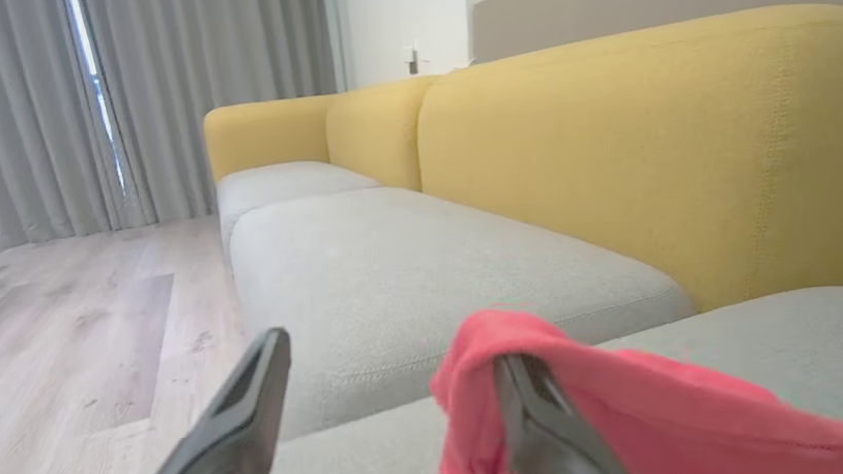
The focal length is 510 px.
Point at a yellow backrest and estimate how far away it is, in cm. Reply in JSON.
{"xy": [693, 142], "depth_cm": 68.9}
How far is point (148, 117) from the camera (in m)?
3.123
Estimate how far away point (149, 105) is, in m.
3.107
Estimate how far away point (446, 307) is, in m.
0.618
